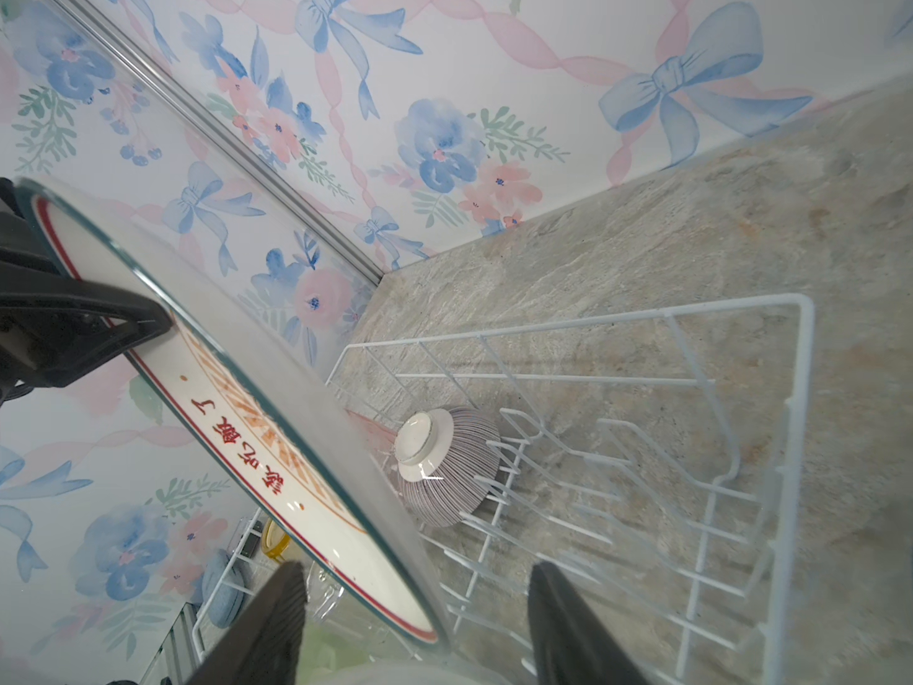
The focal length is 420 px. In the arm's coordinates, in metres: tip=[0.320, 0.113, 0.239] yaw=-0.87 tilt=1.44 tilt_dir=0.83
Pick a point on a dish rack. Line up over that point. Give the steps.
Dish rack: at (648, 493)
Spot straight below the gripper: (411, 584)
Error right in the image ≈ 0.016 m
Error up in the image ≈ 0.126 m
Image right, in the arm's axes = (cos(yaw), sin(yaw)) = (cos(-0.87), sin(-0.87)) = (0.645, -0.764)
Image up, in the arm's axes = (-sin(yaw), cos(yaw)) = (0.764, 0.645)
Move = error right × image right + error up × image up = 0.016 × (0.645, -0.764) + 0.126 × (0.764, 0.645) = (0.107, 0.069) m
Target = tip + move = (0.320, 0.113) + (0.107, 0.069) = (0.427, 0.182) m
Distance to move = √(0.107² + 0.069²) = 0.127 m
Lined up already (within 0.02 m)? 0.127 ≥ 0.02, so no
